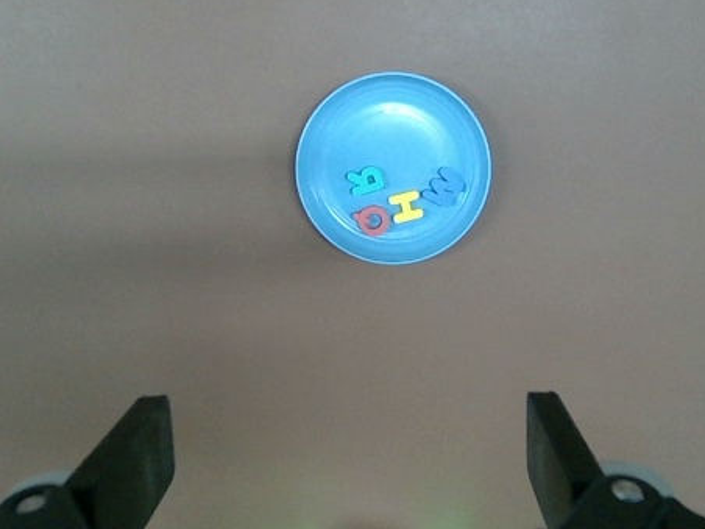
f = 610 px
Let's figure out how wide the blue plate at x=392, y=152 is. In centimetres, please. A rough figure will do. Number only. 20
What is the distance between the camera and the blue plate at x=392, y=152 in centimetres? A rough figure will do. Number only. 63
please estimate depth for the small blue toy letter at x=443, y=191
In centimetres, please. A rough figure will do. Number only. 63
